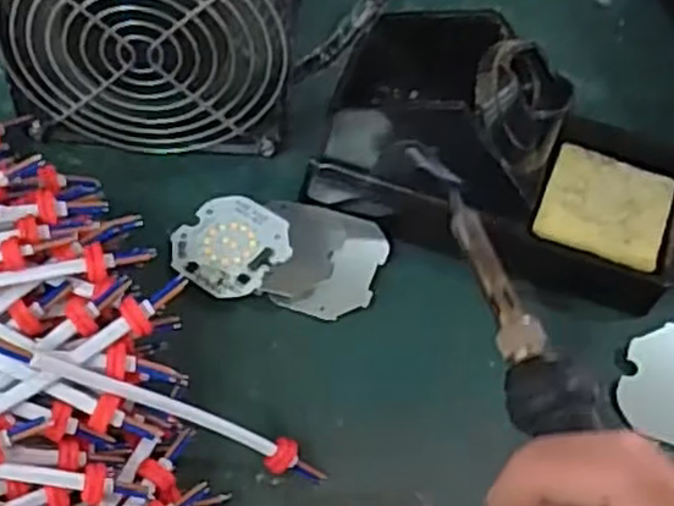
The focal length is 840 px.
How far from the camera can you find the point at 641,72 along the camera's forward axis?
439 mm

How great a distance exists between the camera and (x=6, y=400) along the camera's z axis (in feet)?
0.841

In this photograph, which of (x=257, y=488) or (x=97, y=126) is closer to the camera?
(x=257, y=488)

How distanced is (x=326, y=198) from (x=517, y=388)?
15.0cm

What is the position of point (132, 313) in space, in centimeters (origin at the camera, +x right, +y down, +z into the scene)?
(-6.8, 2.0, 27.2)

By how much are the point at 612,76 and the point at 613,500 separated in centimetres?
27.5

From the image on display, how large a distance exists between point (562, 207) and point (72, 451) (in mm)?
227

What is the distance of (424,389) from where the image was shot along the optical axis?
13.22 inches

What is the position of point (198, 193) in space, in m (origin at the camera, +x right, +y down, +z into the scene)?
(-0.063, -0.026, 0.376)

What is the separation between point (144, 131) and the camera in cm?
36.6

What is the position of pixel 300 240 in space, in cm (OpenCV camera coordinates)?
(-1.6, -0.5, 35.9)

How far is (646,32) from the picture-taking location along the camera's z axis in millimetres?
455

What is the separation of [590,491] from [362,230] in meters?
0.176

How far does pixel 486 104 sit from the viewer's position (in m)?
0.328

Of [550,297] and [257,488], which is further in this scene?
[550,297]

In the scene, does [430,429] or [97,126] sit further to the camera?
[97,126]

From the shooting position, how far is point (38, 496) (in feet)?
0.847

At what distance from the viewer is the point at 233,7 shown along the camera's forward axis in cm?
31.9

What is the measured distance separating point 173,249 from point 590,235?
0.566 feet

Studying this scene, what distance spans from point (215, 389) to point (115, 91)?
0.131 metres

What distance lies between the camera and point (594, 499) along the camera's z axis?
0.683ft
